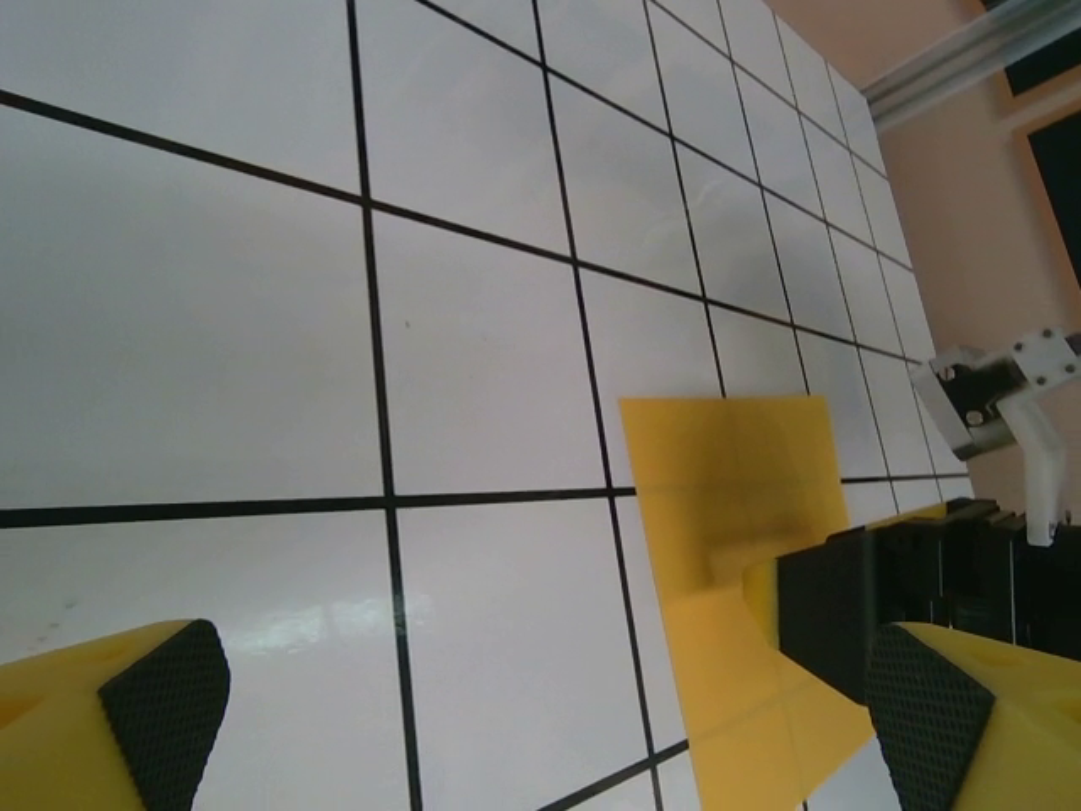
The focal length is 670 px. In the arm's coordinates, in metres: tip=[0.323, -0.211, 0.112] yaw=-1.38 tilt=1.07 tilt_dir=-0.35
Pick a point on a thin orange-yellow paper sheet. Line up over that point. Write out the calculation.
Thin orange-yellow paper sheet: at (737, 480)
Where the gripper would land: (259, 662)
Gap right in the image ≈ 0.223 m
Gap up in the image ≈ 0.089 m
Image right, in the arm's axes = (cos(yaw), sin(yaw)) = (cos(-1.38), sin(-1.38)) = (0.190, -0.982)
Image up, in the arm's axes = (-sin(yaw), cos(yaw)) = (0.982, 0.190)
Move = gap right × image right + gap up × image up = 0.223 × (0.190, -0.982) + 0.089 × (0.982, 0.190) = (0.130, -0.202) m
Target = tip + move = (0.323, -0.211) + (0.130, -0.202) = (0.453, -0.413) m
Distance to move = √(0.130² + (-0.202)²) = 0.240 m
Lined up before moving (within 0.02 m)? 0.240 ≥ 0.02, so no
